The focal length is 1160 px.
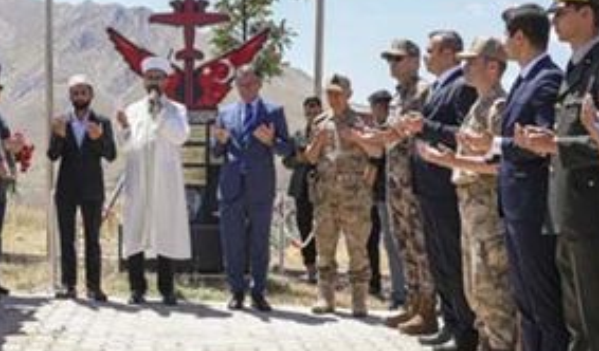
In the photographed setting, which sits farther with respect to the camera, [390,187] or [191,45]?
[191,45]

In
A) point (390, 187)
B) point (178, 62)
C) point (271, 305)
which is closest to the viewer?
point (390, 187)

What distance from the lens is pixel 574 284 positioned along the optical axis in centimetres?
525

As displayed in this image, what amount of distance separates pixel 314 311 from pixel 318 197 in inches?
38.3

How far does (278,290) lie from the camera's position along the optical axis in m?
11.4

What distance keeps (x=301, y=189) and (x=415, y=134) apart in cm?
467

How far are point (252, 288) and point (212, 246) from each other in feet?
5.99

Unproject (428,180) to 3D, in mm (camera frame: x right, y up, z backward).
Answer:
(835, -36, -7669)

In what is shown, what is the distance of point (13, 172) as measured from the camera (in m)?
9.20

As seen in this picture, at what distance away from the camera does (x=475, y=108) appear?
681 cm

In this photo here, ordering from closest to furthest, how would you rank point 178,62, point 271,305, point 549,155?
1. point 549,155
2. point 271,305
3. point 178,62

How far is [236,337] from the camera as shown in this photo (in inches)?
321

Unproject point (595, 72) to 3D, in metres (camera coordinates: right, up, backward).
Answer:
(1.28, 0.45, -5.20)

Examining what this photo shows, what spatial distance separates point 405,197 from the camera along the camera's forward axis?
831cm

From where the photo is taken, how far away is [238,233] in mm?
9482

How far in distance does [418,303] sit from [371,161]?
1.54 metres

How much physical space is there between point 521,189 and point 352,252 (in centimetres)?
356

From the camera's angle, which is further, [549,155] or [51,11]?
[51,11]

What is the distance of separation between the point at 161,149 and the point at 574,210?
17.3 ft

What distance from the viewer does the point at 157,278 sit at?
10433 mm

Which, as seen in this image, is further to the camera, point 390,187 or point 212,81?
point 212,81

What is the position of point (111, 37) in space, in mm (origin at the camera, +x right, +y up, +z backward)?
(-1977, 1459, -12062)

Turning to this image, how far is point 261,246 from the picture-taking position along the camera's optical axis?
31.3ft
